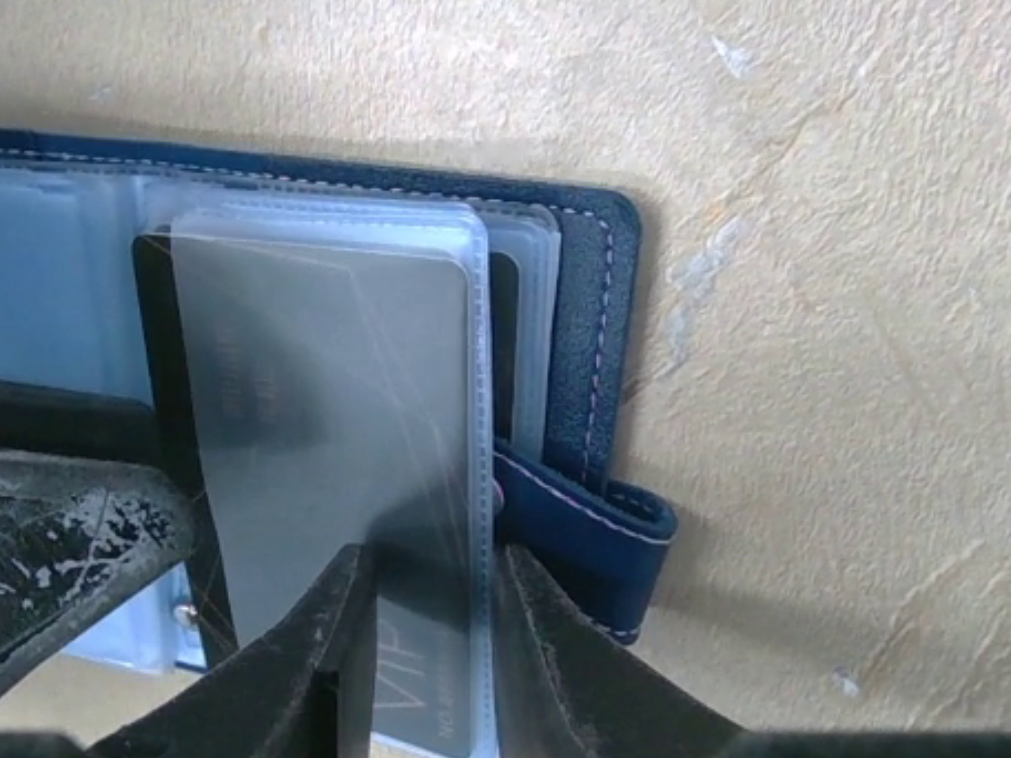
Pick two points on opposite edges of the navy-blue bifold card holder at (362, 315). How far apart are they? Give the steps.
True size ≈ 9.0 cm
Opposite edges: (185, 663), (235, 152)
Apparent size = √((235 - 185)² + (663 - 152)²) = 513 px
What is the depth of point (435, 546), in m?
0.143
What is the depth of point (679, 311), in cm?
13.2
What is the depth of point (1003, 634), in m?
0.130
